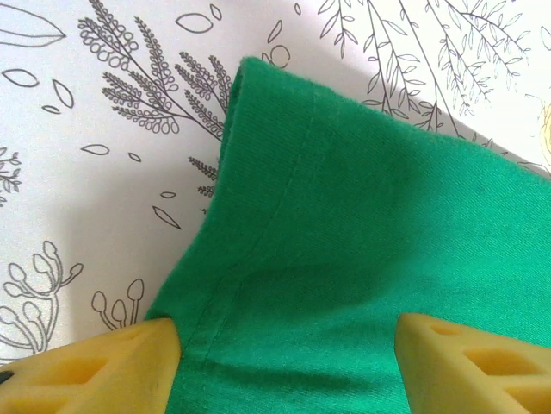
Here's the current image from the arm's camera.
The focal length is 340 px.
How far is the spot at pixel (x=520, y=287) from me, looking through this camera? Depth: 126 mm.
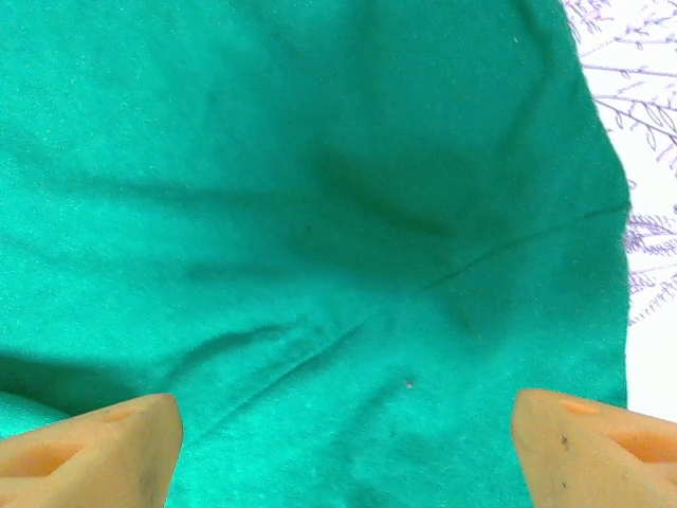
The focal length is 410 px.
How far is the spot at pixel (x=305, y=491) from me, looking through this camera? Depth: 151 mm.
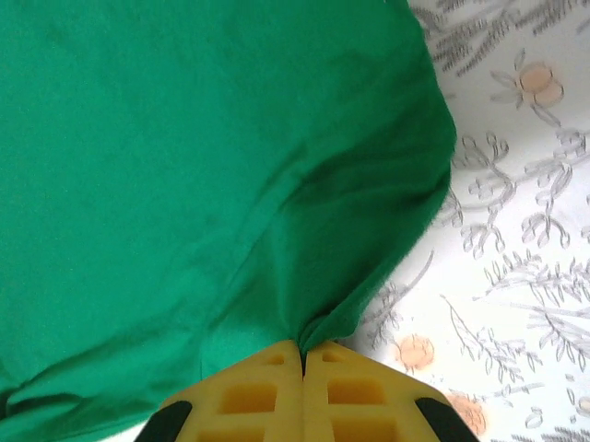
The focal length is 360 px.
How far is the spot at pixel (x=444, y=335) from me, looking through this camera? Depth: 174 mm.
